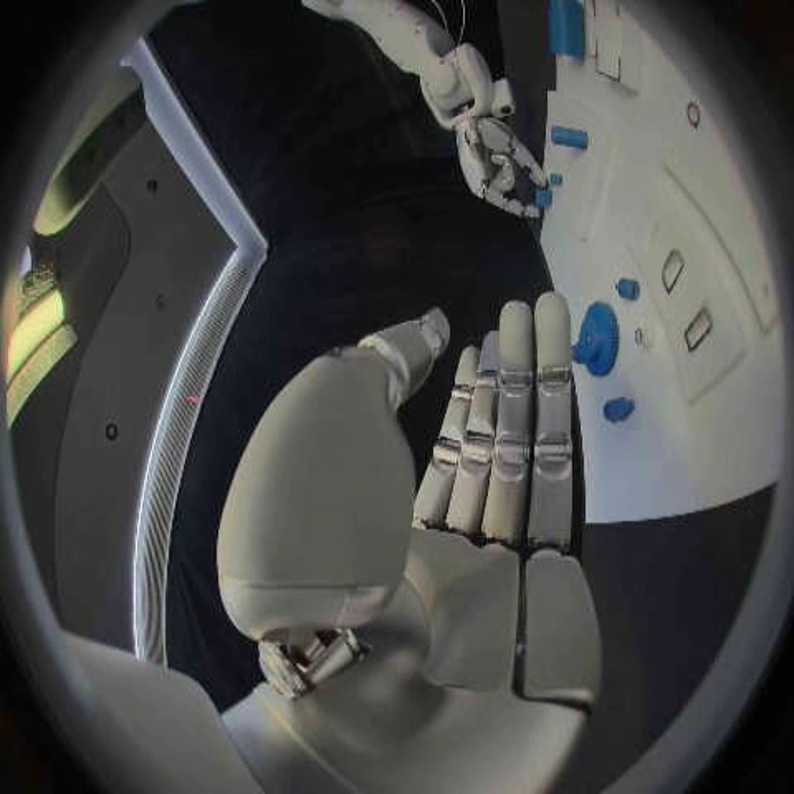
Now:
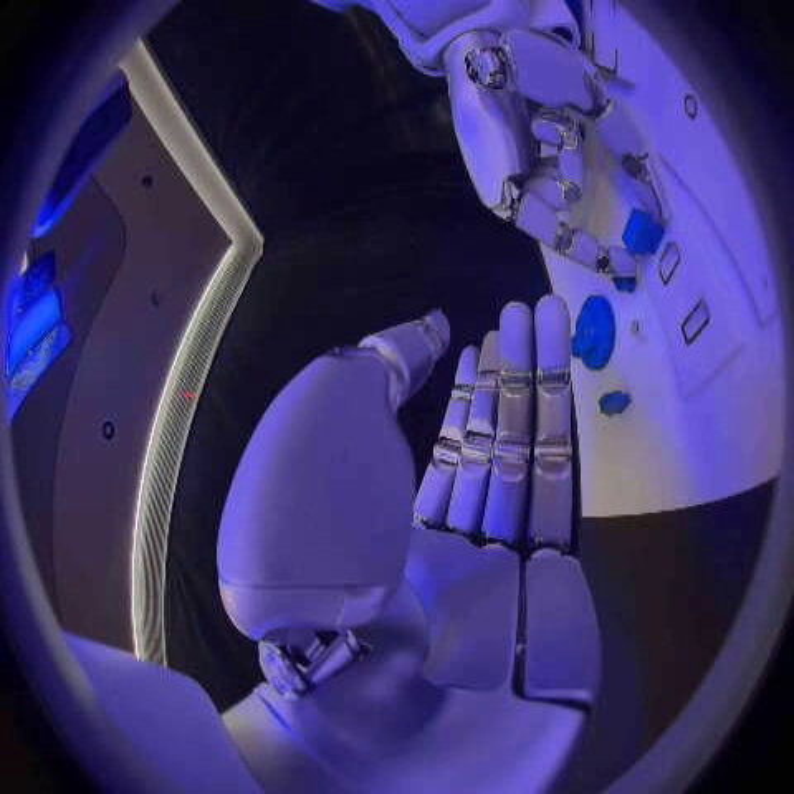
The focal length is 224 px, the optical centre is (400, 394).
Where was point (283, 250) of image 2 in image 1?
[287, 255]
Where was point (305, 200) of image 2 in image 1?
[308, 206]
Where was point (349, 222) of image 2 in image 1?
[353, 228]
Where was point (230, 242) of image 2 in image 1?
[235, 247]
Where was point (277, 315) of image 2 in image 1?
[280, 319]
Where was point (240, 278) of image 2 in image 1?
[245, 283]
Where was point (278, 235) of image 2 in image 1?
[282, 240]
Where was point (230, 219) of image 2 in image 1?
[235, 224]
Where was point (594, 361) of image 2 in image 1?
[597, 367]
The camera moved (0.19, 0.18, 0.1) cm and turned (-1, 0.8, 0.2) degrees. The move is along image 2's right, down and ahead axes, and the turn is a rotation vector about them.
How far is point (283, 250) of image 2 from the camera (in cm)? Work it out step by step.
In image 1: (287, 255)
Lens distortion: too large to triangulate
Estimated depth ≈ 126.0 cm
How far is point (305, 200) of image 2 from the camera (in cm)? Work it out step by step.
In image 1: (308, 206)
Lens distortion: too large to triangulate
Estimated depth ≈ 121.3 cm
